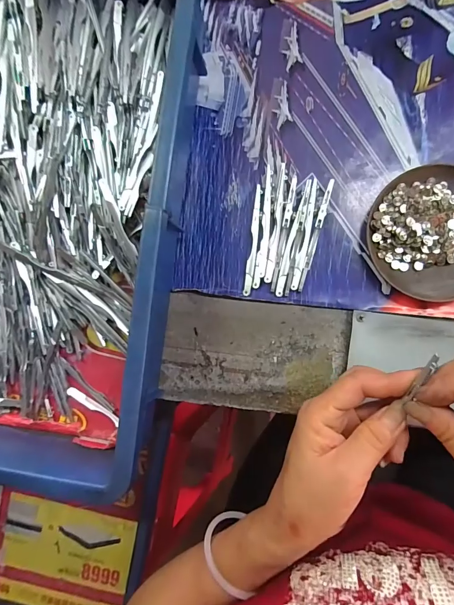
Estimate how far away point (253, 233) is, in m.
0.311
